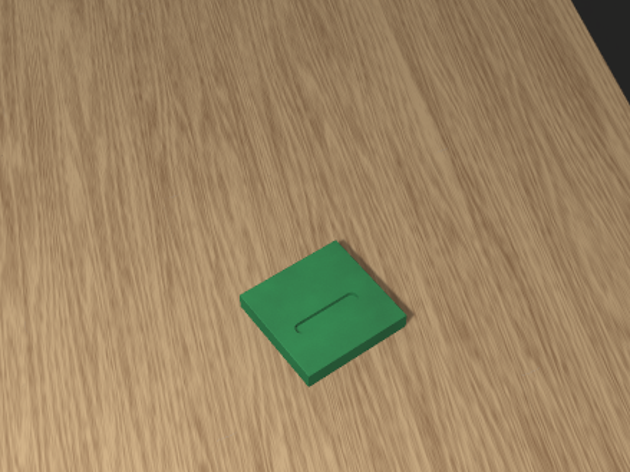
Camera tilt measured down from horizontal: 52°
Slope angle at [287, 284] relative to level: 0°
